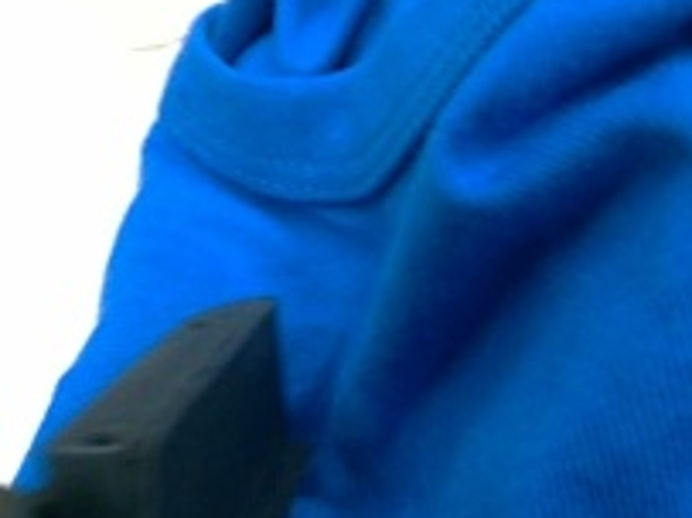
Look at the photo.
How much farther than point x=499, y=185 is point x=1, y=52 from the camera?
11.4 centimeters
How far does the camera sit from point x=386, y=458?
6.7 centimeters
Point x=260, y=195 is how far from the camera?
10.1 centimeters
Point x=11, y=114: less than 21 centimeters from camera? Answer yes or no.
Yes
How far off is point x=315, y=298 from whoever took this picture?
9.4 centimeters
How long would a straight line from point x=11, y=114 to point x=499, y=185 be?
13.1 centimeters
